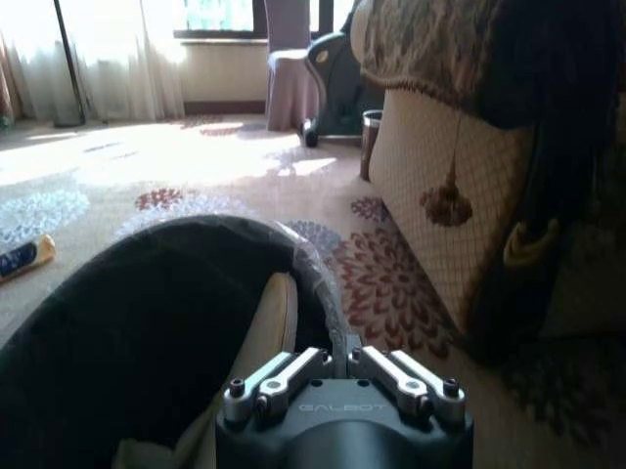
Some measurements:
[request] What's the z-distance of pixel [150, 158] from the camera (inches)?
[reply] Looks like 77.0 in.
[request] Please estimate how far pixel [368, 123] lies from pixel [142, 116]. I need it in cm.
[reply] Around 210.2 cm.
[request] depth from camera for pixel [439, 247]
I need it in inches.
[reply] Estimated at 34.3 in.
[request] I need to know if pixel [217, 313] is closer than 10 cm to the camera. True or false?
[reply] False.
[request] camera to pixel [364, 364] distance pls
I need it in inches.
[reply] 5.9 in or so.
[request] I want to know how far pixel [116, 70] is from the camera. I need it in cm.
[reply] Depth: 264.5 cm.
